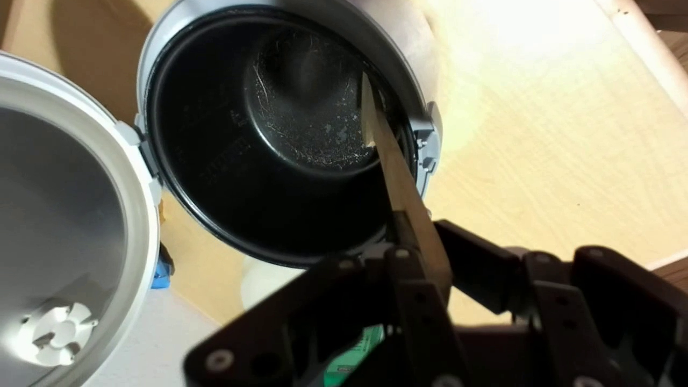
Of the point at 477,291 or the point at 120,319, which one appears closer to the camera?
the point at 477,291

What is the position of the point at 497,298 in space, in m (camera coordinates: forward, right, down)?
(0.098, 0.037, 0.026)

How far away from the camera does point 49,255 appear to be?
0.986ft

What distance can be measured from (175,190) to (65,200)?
88 mm

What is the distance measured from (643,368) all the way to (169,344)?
85.7cm

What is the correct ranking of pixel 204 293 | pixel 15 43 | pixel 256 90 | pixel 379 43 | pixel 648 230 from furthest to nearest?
pixel 204 293, pixel 15 43, pixel 648 230, pixel 256 90, pixel 379 43

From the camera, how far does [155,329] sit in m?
0.783

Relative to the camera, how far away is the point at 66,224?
0.314 metres

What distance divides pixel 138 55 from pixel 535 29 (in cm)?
51.8

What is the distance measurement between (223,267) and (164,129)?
463 mm

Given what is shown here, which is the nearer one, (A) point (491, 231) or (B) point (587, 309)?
(B) point (587, 309)

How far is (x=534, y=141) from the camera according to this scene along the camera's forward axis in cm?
49.3

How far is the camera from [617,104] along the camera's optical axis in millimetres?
447

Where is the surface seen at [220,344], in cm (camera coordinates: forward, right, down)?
(8.8, -2.8, 3.3)

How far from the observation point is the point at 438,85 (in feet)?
1.585

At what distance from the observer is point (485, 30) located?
0.439m

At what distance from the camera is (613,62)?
0.426 meters

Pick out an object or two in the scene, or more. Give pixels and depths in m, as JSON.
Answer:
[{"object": "wooden spoon", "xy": [400, 178], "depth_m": 0.187}]
